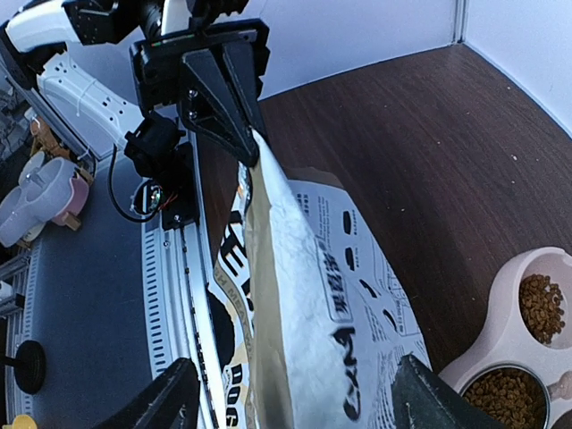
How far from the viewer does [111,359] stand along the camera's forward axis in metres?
0.381

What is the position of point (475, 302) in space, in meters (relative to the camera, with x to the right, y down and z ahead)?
(0.234, 0.115, 0.325)

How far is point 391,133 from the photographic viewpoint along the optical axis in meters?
0.496

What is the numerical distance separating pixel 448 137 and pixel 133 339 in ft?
2.006

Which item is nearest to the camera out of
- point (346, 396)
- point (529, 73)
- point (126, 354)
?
point (346, 396)

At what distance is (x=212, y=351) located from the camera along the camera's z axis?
36.7 centimetres

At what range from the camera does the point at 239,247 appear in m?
0.205

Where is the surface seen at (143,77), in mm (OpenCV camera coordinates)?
(-93, -85, 164)

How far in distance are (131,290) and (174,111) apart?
39.8 cm

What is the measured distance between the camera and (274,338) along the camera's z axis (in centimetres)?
12.0

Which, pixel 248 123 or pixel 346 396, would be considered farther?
pixel 248 123

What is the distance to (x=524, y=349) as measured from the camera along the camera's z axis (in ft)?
0.777

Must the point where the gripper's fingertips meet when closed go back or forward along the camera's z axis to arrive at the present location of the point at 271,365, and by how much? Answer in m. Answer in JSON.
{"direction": "forward", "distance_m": 0.024}

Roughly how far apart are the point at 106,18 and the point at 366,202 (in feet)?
1.299

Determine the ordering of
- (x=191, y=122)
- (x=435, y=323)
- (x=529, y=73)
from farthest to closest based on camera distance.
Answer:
(x=529, y=73) → (x=435, y=323) → (x=191, y=122)

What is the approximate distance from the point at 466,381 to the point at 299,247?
0.848 feet

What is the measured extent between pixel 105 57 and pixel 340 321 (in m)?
0.643

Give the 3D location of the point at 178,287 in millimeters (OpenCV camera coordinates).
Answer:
(-169, 113, 427)

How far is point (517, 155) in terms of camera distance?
0.416 metres

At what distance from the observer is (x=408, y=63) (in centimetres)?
59.9

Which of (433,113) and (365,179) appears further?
(433,113)

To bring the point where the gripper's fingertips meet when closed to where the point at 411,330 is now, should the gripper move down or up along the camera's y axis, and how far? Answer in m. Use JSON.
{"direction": "down", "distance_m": 0.038}

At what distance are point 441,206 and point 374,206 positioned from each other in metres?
0.102

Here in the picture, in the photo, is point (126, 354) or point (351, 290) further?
point (126, 354)

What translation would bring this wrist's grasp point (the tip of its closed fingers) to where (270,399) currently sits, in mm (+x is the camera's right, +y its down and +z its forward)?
(-10, 23, 18)

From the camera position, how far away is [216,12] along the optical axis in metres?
0.146

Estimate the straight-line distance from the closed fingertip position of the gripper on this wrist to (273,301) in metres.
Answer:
0.040
